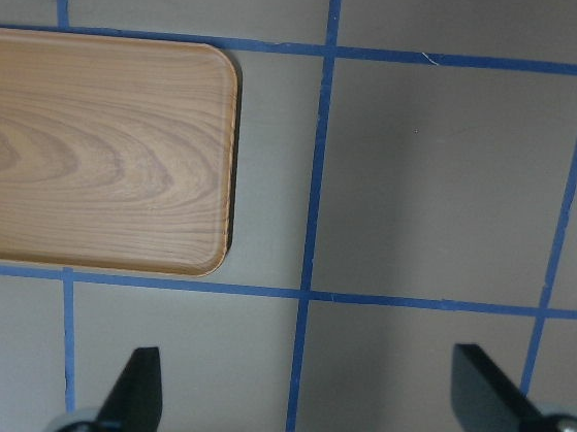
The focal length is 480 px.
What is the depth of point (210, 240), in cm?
47.7
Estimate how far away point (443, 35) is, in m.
0.430
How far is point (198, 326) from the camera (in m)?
0.502
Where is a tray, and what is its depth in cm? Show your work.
Pixel: (83, 147)
Edges: (71, 264), (88, 35)
Size in the image = sqrt((88 - 71)^2 + (264 - 35)^2) = 230 px
Real size: about 22.7 cm
Depth = focal length * real size / size in the image = 480 * 22.7 / 230 = 47.4 cm
